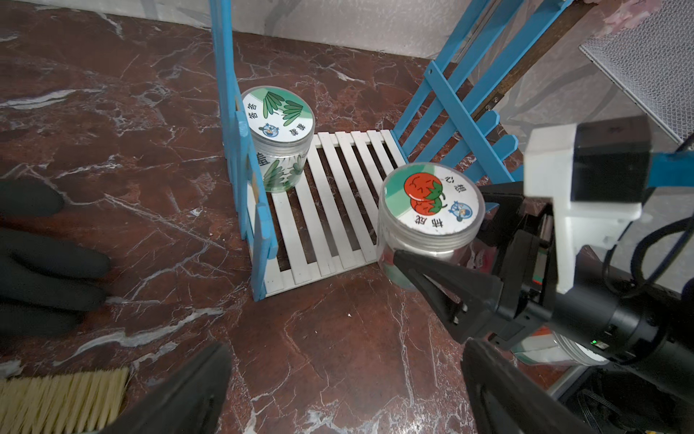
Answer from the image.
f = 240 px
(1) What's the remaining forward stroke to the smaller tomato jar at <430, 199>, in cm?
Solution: 12.2 cm.
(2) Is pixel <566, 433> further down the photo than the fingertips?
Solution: Yes.
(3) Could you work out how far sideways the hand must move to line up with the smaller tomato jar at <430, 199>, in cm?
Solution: 7.0 cm right.
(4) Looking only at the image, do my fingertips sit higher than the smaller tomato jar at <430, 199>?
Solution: No.
